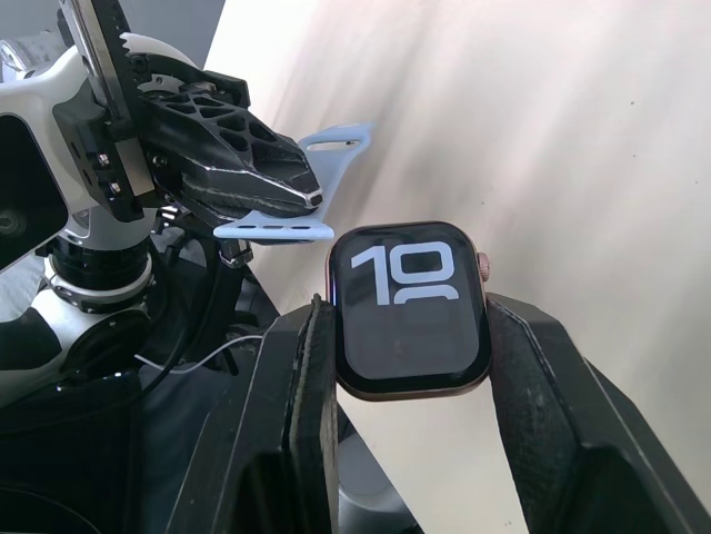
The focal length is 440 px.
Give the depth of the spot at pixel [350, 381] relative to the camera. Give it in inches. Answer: About 3.5 in.
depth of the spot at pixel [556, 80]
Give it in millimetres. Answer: About 170 mm.
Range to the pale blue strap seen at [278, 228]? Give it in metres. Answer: About 0.110 m.
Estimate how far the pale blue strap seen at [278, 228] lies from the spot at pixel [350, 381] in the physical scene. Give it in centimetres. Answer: About 4.3 cm.
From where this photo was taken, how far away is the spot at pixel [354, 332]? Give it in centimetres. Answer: About 9.2 cm.
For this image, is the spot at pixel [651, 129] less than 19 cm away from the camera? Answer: Yes.
